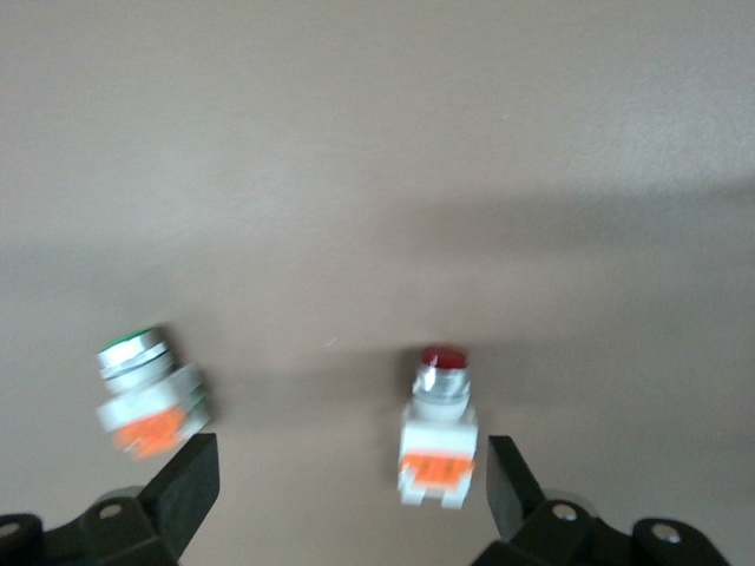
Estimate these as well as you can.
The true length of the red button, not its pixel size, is 7.7 centimeters.
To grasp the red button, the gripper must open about 3.8 centimeters.
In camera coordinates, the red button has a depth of 22.5 centimeters.
